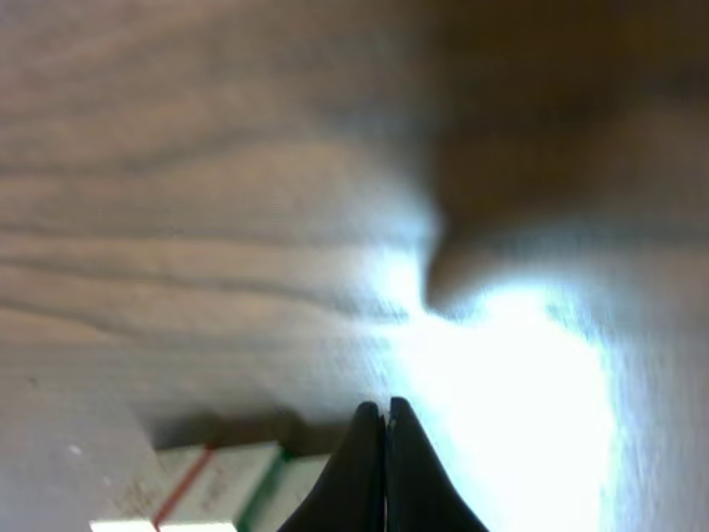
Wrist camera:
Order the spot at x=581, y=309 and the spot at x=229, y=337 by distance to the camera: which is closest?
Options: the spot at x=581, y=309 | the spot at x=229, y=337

the spot at x=581, y=309

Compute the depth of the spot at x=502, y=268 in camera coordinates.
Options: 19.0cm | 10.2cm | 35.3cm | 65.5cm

10.2cm

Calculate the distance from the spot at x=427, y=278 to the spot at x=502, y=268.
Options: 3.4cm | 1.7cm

1.7cm

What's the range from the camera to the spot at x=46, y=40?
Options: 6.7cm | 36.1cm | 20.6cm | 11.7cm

11.7cm

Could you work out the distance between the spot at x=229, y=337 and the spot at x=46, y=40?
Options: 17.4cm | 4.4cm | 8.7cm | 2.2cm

8.7cm

